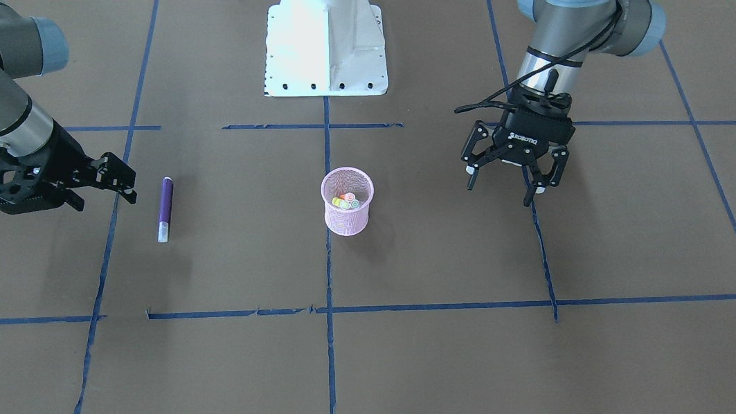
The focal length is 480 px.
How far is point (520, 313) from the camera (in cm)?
84.7
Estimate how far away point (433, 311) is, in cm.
84.4
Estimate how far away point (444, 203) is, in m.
0.93
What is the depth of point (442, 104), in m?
1.03
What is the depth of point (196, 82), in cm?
102.4
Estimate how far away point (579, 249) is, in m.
0.90
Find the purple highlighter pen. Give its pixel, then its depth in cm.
(166, 208), 88.8 cm
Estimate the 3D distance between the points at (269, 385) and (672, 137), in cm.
96.6
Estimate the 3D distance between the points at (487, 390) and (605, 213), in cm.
43.4
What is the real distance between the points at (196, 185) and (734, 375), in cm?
102.1
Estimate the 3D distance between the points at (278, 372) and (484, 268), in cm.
41.1
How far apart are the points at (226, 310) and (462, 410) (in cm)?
42.9
